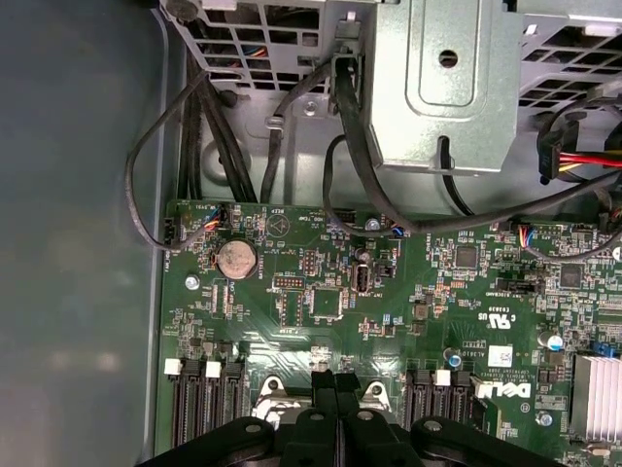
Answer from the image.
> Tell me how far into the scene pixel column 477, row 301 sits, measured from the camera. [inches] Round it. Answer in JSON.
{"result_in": 8}
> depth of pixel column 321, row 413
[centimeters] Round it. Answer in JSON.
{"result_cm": 11}
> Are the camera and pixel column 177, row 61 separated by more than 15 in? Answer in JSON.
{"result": false}
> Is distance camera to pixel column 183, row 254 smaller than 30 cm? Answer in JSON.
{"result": true}
